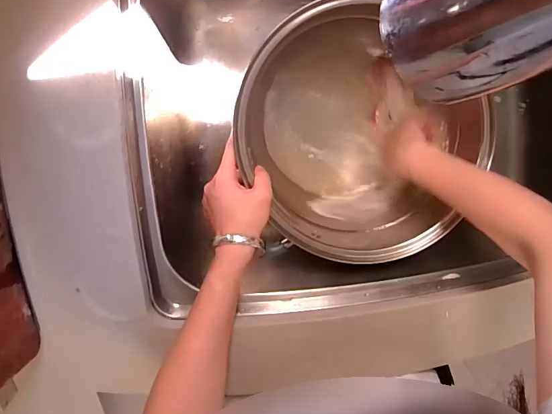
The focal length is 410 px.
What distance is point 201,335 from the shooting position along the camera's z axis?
36.7cm

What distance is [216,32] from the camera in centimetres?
54.0

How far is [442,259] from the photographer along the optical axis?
0.534 metres

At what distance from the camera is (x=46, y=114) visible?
352mm

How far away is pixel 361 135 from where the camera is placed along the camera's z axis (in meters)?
0.584

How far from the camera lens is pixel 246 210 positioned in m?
0.417
